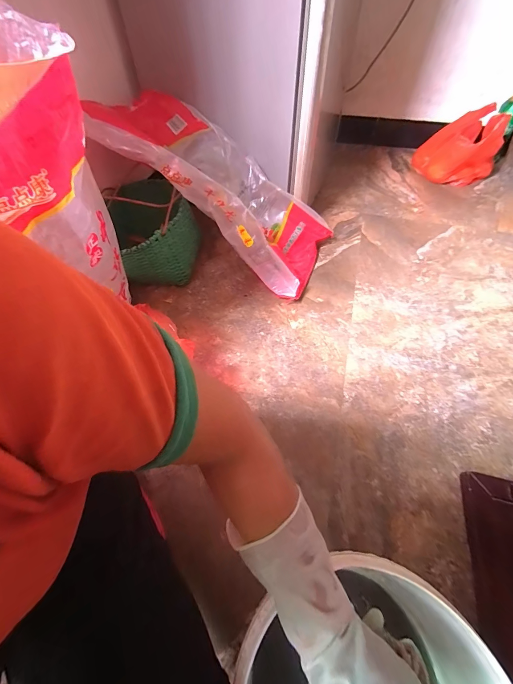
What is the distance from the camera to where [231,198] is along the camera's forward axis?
0.737 m

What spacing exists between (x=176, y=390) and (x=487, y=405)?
800 millimetres

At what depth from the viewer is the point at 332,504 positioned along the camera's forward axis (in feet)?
2.040

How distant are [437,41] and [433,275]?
37.07 inches

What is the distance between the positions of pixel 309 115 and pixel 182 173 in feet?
1.351

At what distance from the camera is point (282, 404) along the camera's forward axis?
718mm

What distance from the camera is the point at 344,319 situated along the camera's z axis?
33.64 inches

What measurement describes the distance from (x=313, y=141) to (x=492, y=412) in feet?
2.879

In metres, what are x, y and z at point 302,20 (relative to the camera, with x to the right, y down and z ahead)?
(0.107, -0.768, 0.673)

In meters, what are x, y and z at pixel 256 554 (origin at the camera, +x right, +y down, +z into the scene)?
(-0.001, 0.175, 0.262)

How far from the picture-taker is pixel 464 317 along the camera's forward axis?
0.863m

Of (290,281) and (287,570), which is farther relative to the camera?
(290,281)

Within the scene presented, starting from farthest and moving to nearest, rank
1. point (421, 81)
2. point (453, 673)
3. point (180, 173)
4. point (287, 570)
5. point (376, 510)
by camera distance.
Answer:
point (421, 81)
point (180, 173)
point (376, 510)
point (453, 673)
point (287, 570)

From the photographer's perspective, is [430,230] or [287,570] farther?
[430,230]

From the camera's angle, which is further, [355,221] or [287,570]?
[355,221]

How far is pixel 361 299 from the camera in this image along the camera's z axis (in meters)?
0.895

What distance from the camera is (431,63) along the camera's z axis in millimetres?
1153

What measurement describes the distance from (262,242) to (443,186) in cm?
95.7

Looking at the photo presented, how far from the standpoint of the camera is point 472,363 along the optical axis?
0.785 m

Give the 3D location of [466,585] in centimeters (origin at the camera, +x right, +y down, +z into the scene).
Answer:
(35.2, 40.7, 55.3)

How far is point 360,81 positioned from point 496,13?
0.451m

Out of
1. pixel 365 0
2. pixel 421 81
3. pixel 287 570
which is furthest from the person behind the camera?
pixel 421 81

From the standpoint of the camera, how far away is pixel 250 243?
78.8 centimetres
